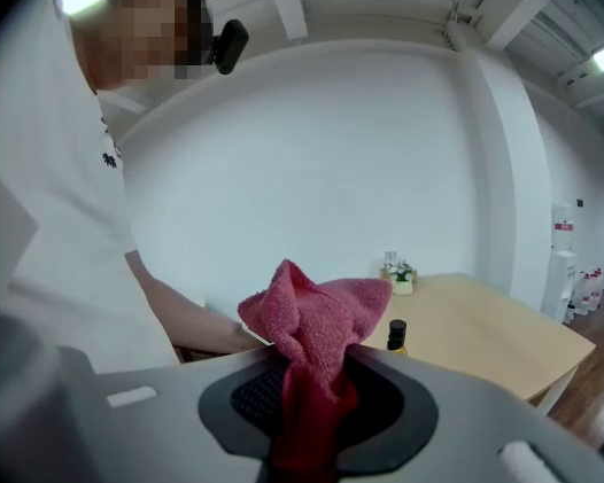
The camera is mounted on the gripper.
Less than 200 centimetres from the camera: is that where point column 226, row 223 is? Yes
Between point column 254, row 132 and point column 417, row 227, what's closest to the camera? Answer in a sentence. Point column 417, row 227 is nearer.
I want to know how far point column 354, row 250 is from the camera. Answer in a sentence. Point column 354, row 250 sits about 113.7 centimetres away.
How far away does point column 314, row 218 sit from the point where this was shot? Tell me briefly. 117.3 centimetres, roughly.
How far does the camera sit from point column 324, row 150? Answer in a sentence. I'd estimate 111.8 centimetres.
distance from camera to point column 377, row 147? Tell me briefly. 104.4 centimetres from the camera.
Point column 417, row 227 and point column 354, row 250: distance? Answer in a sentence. I get 46.9 centimetres.
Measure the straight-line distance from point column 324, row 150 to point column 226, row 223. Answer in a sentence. They're about 88.3 centimetres apart.
